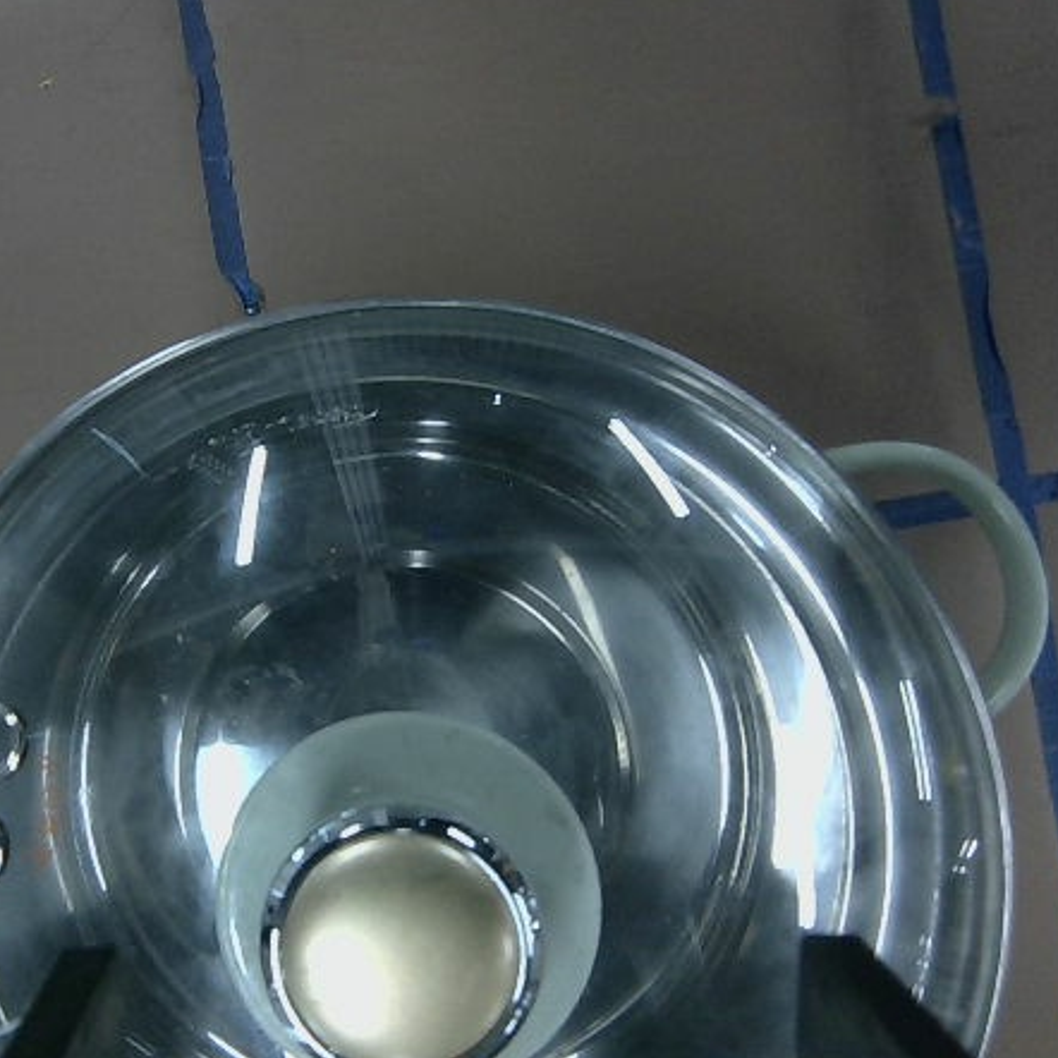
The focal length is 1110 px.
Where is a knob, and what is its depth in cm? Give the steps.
Pixel: (398, 949)
Edges: (300, 1026), (499, 877)
Size in pixels = √((499 - 300)² + (1026 - 877)²) = 249 px
Actual size ≈ 3.9 cm
Depth = focal length × actual size / size in pixels = 1110 × 3.9 / 249 = 17.4 cm
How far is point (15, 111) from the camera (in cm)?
37.9
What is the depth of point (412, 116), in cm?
37.4
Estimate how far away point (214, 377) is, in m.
0.248
